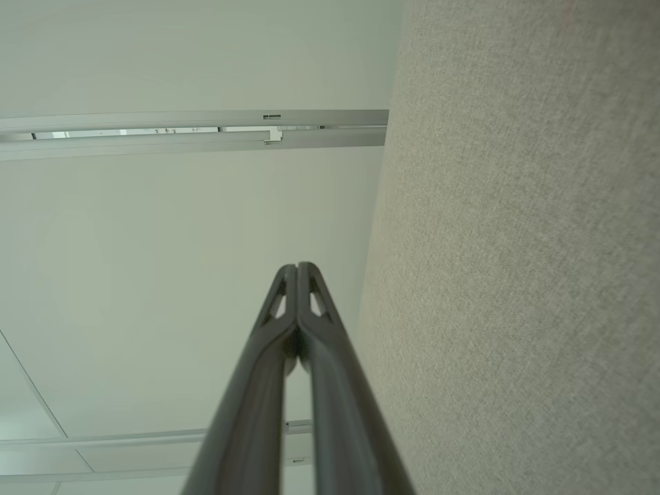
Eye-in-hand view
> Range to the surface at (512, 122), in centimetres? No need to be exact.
17 cm
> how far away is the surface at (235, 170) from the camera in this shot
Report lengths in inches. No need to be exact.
25 in
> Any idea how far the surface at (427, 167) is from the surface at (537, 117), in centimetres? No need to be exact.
10 cm
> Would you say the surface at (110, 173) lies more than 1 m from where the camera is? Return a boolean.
false
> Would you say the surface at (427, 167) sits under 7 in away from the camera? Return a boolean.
false
